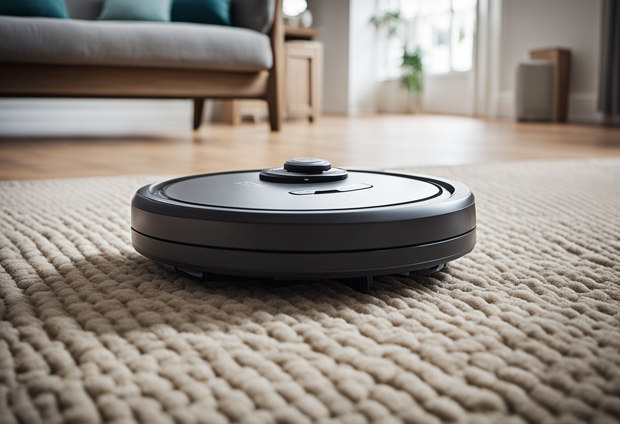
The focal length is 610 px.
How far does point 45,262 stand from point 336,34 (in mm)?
6222

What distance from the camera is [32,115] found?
360 centimetres

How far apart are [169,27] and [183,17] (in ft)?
1.80

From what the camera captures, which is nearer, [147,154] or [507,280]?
[507,280]

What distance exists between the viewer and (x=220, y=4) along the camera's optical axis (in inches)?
103

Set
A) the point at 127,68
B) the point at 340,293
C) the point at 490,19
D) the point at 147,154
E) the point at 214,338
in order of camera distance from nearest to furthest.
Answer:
the point at 214,338
the point at 340,293
the point at 147,154
the point at 127,68
the point at 490,19

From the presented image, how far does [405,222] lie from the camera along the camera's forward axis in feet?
1.45

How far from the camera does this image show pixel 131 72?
90.0 inches

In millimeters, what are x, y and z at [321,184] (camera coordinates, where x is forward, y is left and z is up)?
(558, -11, 25)

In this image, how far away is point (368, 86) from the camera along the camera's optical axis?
6.67m

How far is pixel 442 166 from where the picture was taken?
51.4 inches

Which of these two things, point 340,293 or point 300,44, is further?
point 300,44

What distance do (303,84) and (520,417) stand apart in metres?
3.91

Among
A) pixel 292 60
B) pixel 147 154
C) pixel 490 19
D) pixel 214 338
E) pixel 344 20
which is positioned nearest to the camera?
pixel 214 338

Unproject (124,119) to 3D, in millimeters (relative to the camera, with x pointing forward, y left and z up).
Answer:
(3936, 1201, 598)

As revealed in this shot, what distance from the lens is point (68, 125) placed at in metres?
3.63

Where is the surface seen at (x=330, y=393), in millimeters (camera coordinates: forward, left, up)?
(300, -10, -89)

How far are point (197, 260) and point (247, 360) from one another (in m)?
0.14

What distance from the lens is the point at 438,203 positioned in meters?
0.47

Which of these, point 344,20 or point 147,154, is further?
point 344,20

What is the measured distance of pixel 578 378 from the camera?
1.01 feet

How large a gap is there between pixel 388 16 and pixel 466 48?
0.98 meters

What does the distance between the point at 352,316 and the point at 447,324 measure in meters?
0.06
